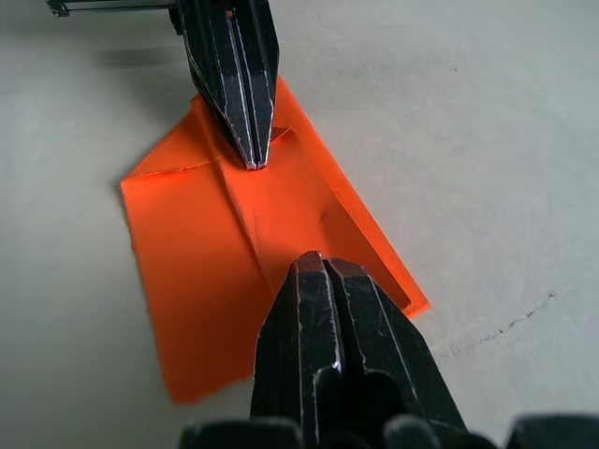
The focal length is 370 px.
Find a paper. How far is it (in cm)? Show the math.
Position in the image: (219, 229)
Endpoints: (140, 271), (351, 188)
Apparent size = √((351 - 140)² + (271 - 188)²) = 227 px
Real size ≈ 7.0 cm
Distance from the camera = focal length · real size / apparent size = 370 · 7.0 / 227 = 11.4 cm
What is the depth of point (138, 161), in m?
0.12
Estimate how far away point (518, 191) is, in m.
0.13
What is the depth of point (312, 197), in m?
0.12
